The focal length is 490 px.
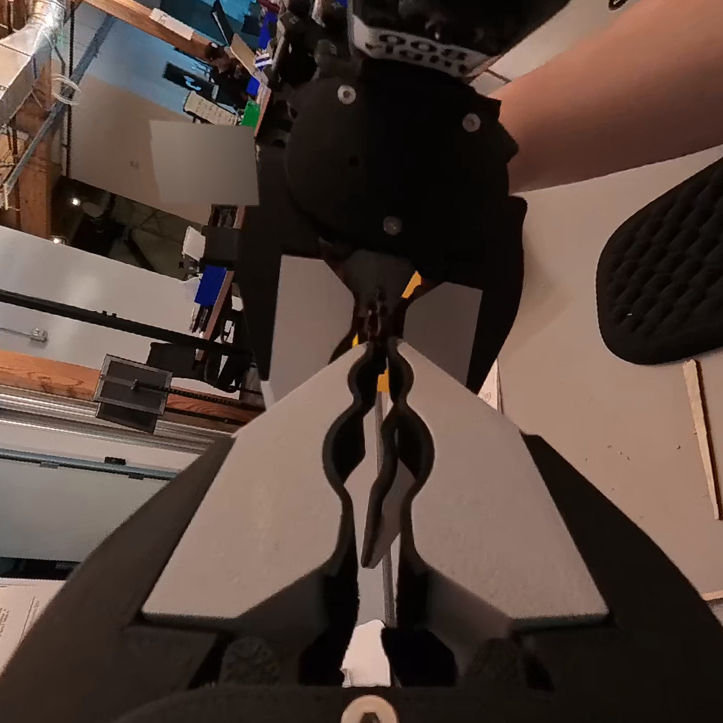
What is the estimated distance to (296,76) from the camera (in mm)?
1096

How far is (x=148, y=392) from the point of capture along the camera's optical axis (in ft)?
7.904

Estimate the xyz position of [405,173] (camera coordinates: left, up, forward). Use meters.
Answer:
(-0.015, 0.059, 0.157)

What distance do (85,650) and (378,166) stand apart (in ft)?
0.466

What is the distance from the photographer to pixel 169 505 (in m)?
0.082

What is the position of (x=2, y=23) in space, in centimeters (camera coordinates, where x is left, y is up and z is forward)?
(348.7, 328.6, 515.2)

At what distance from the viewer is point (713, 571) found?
10.58 inches

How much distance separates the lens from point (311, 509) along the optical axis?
79 millimetres

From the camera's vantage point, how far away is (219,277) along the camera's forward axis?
254.8 cm

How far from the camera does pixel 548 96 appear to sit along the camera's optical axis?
0.247m

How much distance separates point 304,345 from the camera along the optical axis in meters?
0.157

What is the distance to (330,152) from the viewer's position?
0.509 feet

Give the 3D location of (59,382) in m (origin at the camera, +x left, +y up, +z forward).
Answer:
(1.725, -0.130, 2.892)
